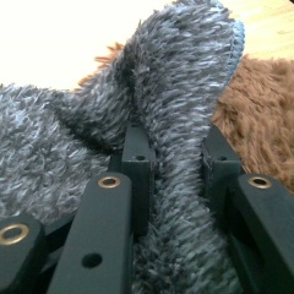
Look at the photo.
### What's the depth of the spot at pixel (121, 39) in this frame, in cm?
Depth: 30 centimeters.

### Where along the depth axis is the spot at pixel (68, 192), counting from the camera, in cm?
12 centimeters.

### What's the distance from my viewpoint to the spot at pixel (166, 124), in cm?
10 centimeters from the camera.

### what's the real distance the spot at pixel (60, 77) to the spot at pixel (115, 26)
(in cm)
11 centimeters

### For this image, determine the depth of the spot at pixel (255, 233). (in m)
0.06 meters, roughly.

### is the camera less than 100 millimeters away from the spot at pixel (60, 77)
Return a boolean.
false

